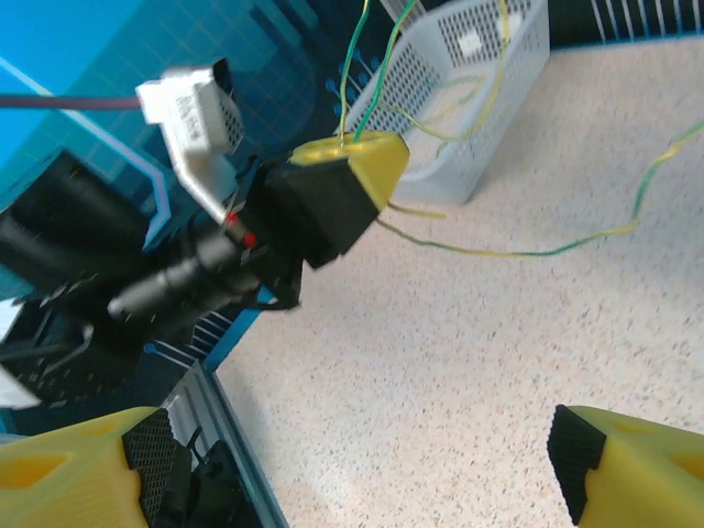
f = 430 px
If you measured straight from point (204,345) to point (377,394) with a ruler, what would you get? Write numbers in words.
=> four hundred twenty-seven millimetres
Could you check which is nearer to the camera, point (483,431) or point (168,199)?
=> point (483,431)
What's the camera's distance to point (156,33)? Write numbers in words.
=> six hundred eight millimetres
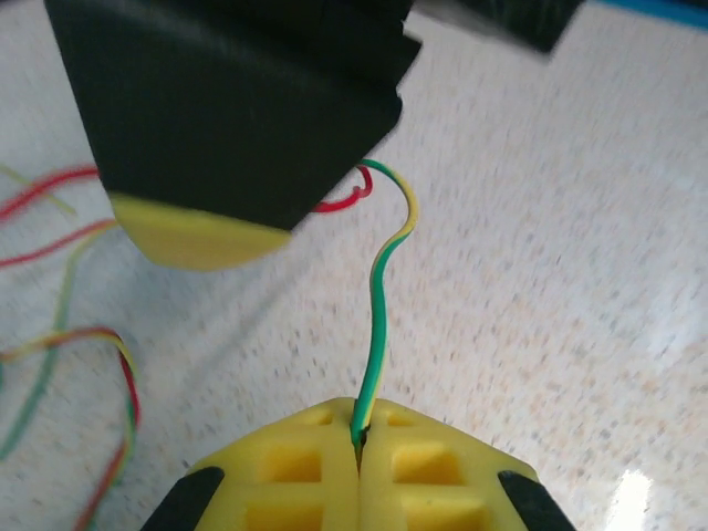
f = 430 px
If you measured straight from point (580,354) to point (324,118) with a ruler, what would you get? Write numbers in words.
=> two hundred seven millimetres
Could you check which is nearer to the camera, point (174,22) or point (537,430)?
=> point (174,22)
What's the camera's distance to point (302,118)? Write numbers in words.
=> seventy-five millimetres
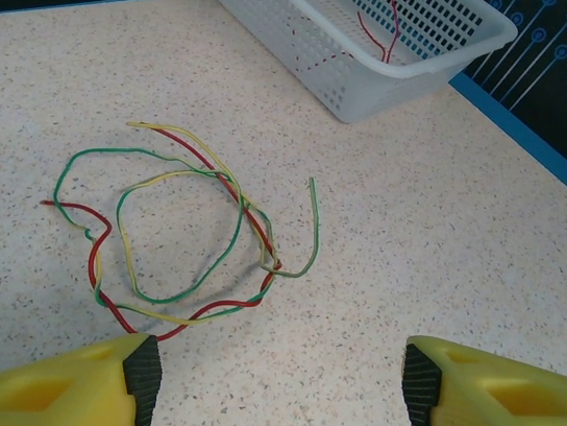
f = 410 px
If you measured straight from point (502,290) to point (512,389) with a ruler, what would you get? Write numbers in words.
=> three hundred forty-nine millimetres
Could you check which is nearer to the camera, point (53,289) or point (288,190)?
=> point (53,289)
What's the camera's distance to point (562,347)? Write numbers in words.
=> three hundred fifty-eight millimetres
